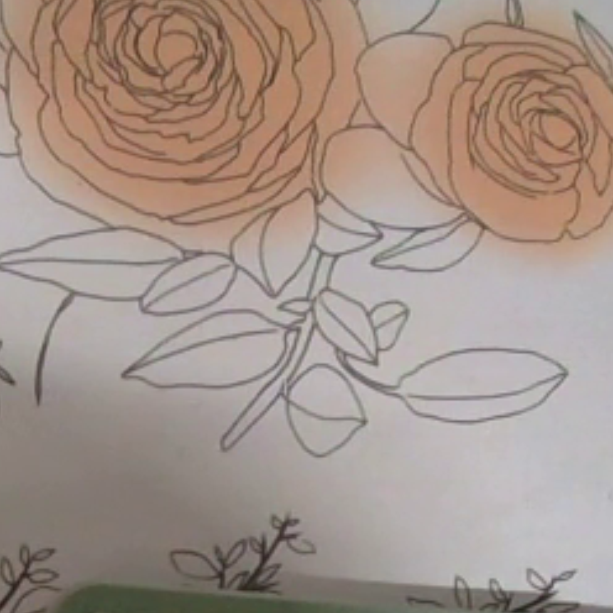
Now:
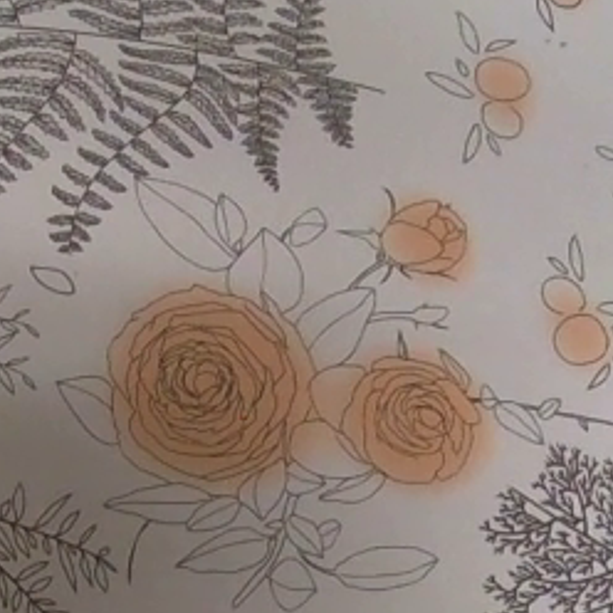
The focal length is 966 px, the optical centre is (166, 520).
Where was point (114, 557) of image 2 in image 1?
[11, 358]
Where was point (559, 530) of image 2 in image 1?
out of view
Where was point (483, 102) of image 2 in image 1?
out of view
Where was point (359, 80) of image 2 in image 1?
out of view
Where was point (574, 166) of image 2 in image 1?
out of view
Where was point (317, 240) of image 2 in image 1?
out of view
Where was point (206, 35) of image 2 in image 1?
out of view
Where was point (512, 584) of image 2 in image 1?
out of view
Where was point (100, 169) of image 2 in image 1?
out of view
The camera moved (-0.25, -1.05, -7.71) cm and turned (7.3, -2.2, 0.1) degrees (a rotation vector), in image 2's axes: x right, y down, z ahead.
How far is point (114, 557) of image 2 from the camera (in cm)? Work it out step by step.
Match in image 1: (11, 358)
Lens distortion: small
With the camera's turn undone = (11, 358) rotated by (-7.3, 2.2, -0.1) degrees = (50, 483)
Shift in y = 483 − 557 = -74 px
Pixels from centre = 483 − 520 = -37 px
Depth = (focal length × move down − pixels from centre × move ahead) / shift = (966 × (-1.05) − (-37) × (-7.71)) / (-74) = (-1014.3 − 285.27) / (-74) = -1299.57 / (-74) = 17.6 cm
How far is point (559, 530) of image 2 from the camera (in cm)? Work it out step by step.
Match in image 1: out of view, so can't triangulate
Depth ≈ 19.1 cm
